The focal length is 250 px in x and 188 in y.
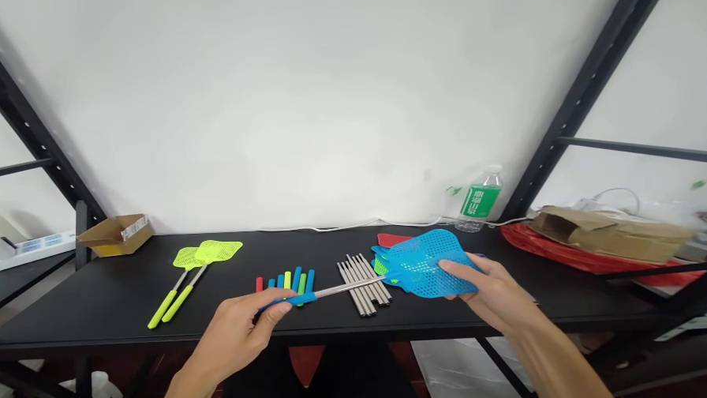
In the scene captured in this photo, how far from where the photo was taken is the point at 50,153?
0.468m

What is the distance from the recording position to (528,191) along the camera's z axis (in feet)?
2.554

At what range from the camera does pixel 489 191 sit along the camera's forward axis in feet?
2.271

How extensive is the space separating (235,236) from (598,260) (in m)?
0.811

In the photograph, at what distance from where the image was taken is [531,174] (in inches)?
29.81

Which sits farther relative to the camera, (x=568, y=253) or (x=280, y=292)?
(x=568, y=253)

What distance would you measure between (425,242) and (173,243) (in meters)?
0.635

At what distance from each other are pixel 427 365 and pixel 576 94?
3.853ft

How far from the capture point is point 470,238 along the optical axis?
0.766 meters

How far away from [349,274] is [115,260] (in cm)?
57.6

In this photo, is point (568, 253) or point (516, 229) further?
point (516, 229)

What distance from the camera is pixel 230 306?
0.752 ft

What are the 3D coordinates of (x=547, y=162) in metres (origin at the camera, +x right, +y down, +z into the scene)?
(0.463, -0.111, 0.736)

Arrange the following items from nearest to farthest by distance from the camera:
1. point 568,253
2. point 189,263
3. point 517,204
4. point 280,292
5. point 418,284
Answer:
point 280,292 < point 418,284 < point 189,263 < point 568,253 < point 517,204

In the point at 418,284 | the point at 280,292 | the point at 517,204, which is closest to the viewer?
the point at 280,292

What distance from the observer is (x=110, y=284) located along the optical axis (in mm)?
416

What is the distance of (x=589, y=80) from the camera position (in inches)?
24.69

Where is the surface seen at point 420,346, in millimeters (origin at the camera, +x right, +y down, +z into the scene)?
(280, 819, 1036)

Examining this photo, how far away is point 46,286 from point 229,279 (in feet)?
1.301

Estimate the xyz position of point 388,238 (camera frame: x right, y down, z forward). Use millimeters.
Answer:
(85, 138, 668)

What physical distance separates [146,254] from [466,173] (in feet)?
2.893

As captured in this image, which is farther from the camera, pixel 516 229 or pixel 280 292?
pixel 516 229

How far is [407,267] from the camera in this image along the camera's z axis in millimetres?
317
